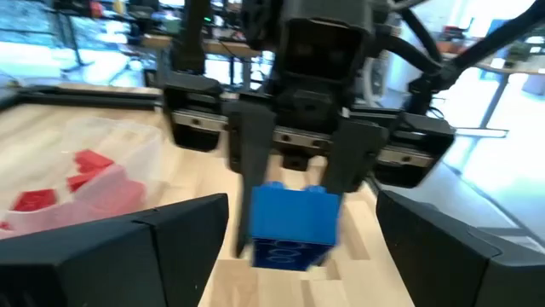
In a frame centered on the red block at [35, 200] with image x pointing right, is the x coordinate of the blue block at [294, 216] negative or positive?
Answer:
Positive.
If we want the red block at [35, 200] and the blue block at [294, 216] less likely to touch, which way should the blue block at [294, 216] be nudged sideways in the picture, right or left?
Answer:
Right.
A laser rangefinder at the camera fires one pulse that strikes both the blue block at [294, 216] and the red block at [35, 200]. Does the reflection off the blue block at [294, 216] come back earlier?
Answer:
Yes.
